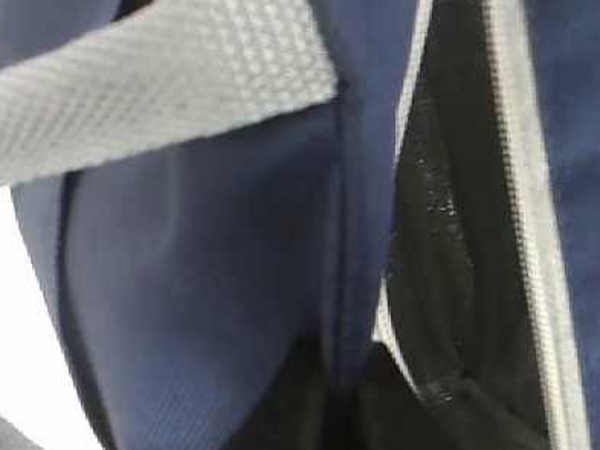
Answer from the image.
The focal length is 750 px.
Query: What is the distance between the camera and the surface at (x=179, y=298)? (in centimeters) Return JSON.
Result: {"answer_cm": 13.5}
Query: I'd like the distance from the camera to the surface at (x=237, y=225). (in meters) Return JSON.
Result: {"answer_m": 0.125}
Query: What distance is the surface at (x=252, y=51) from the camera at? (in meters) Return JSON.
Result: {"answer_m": 0.108}
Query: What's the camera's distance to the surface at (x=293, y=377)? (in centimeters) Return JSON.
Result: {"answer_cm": 10.2}
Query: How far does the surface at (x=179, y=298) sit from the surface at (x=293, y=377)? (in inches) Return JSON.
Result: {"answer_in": 1.6}
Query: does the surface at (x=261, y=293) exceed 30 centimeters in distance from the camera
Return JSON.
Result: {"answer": false}
